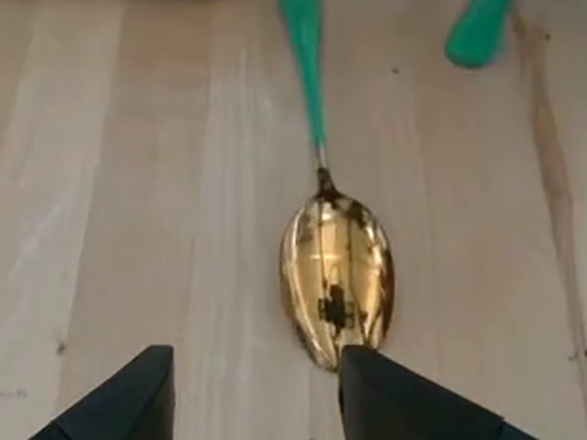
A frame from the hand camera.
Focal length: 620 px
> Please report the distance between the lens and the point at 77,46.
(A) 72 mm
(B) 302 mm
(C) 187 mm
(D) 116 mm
B
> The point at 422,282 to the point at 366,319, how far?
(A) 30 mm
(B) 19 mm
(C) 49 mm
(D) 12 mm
A
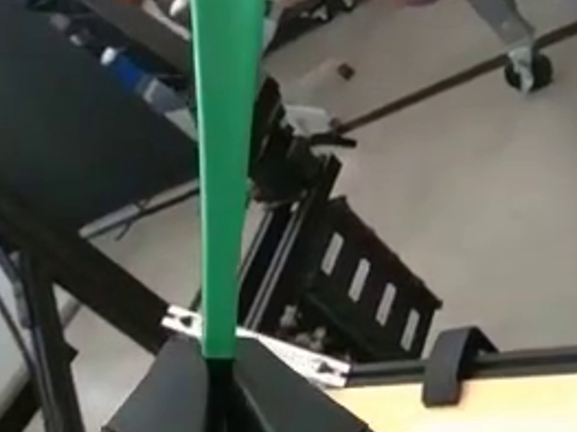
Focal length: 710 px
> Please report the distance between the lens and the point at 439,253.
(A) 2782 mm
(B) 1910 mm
B
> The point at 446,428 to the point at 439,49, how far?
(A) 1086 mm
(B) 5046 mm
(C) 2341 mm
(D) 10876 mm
C
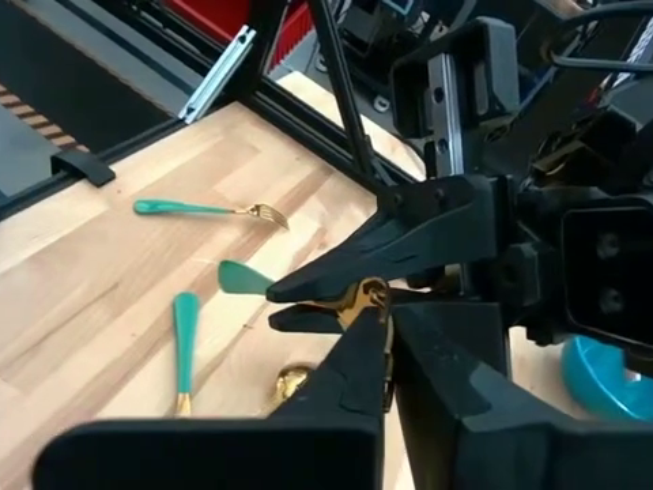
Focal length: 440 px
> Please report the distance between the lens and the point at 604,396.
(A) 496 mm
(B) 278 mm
A
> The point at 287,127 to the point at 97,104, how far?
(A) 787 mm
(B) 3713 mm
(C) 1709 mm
C
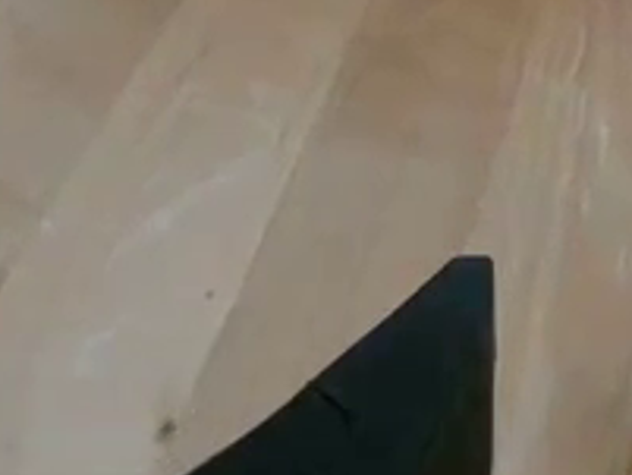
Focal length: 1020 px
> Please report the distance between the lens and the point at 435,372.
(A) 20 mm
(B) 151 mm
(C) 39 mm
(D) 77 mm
D
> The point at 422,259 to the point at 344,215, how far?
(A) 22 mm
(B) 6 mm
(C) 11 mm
A
